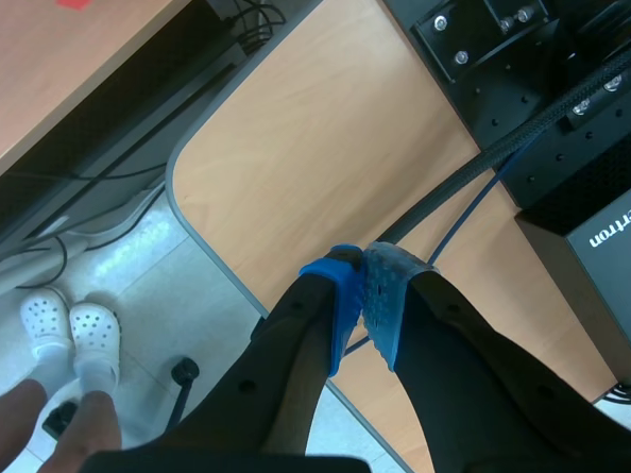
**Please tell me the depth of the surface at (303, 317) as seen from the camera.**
8.7 centimeters.

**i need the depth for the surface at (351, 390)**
40.1 centimeters.

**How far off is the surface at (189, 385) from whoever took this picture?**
116.4 centimeters.

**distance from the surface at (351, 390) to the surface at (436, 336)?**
33.8 centimeters.

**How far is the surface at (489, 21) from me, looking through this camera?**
31.5 centimeters.

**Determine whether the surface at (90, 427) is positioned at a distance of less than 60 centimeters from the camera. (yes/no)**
No.

